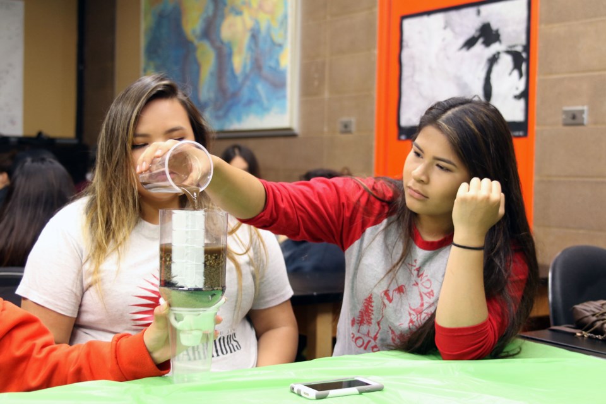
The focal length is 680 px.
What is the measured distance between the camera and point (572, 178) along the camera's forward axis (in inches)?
128

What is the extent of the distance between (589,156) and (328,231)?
6.64 feet

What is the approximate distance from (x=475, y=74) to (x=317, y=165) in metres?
1.34

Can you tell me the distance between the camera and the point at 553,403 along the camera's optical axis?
104 cm

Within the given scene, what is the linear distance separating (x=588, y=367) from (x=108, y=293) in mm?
996

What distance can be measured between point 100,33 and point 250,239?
592 centimetres

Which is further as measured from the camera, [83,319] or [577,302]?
[577,302]

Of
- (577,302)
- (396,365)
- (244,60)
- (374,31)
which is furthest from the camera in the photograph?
(244,60)

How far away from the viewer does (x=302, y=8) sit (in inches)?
185

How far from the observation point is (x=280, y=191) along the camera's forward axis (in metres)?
1.55

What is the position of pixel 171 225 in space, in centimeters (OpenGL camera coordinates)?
(-19, -3, -97)

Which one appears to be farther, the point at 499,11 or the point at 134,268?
the point at 499,11

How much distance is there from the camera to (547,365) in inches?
50.5

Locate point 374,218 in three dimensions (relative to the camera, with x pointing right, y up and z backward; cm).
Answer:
(18, -4, -166)

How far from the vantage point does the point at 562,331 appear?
172 cm

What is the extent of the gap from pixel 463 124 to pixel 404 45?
2.68 metres

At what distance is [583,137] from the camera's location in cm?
321

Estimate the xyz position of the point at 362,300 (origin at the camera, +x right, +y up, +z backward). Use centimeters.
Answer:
(14, -24, -162)

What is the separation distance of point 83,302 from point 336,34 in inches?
131

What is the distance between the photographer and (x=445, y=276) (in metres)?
1.39

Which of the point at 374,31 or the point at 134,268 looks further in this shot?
the point at 374,31

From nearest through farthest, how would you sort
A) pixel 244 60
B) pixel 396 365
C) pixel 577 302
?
pixel 396 365
pixel 577 302
pixel 244 60

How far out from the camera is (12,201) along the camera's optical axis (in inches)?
90.0
